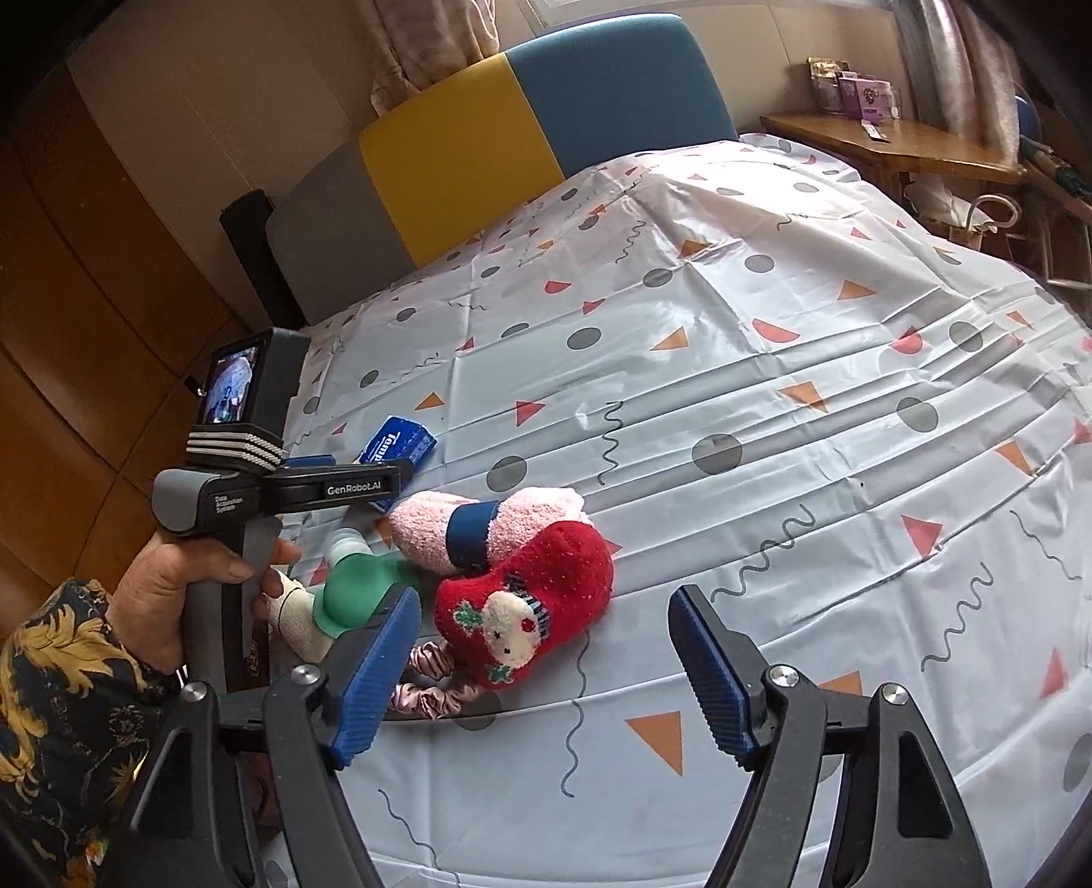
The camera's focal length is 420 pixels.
### left or right: which way does the red plush sock seen at 526,605 go to reach the bottle seen at 355,591?
left

### Consider the beige roll seen at 297,619. Is the red plush sock seen at 526,605 to its right or its left in the image?
right

### compared to the pink scrunchie seen at 430,697, is the pack seen at 398,442 closer to or farther from the camera?
farther

